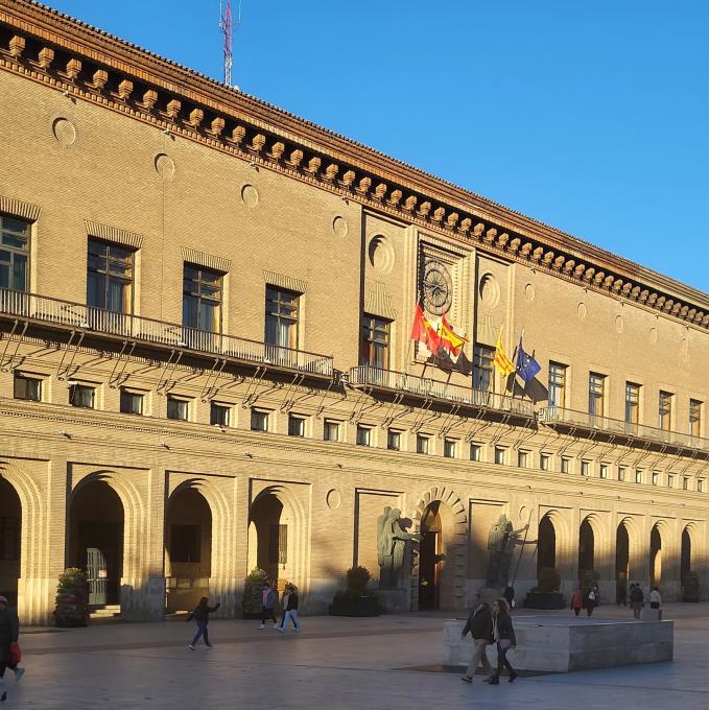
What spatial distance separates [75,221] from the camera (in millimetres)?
38375

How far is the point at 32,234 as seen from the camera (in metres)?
37.3

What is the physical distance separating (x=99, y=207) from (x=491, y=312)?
21815 mm

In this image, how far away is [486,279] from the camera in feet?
186

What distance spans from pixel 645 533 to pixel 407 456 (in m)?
21.1

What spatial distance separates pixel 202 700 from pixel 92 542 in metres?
25.6

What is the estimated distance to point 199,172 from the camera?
42.7 meters

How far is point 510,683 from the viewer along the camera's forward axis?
76.1 ft

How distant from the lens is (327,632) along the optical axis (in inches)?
1468

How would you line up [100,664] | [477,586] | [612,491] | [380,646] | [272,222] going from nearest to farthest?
[100,664]
[380,646]
[272,222]
[477,586]
[612,491]

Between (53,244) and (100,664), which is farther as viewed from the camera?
(53,244)

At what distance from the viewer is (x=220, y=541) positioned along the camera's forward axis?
42.4 m

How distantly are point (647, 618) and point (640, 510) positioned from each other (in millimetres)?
39773

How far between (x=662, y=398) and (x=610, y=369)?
7.11m

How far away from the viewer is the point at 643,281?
6788 centimetres

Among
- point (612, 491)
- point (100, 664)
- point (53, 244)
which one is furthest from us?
point (612, 491)

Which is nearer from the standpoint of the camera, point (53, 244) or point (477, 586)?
point (53, 244)

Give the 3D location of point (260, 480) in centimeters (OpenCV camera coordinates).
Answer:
(-309, 414, 4391)

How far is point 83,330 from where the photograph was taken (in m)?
37.0

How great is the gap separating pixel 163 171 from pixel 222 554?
12223 millimetres

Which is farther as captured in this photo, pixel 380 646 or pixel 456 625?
pixel 380 646

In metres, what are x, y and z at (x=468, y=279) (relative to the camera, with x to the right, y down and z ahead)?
(4.67, -3.11, 54.75)

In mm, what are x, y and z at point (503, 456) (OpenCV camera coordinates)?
(6349, 4329, 56750)
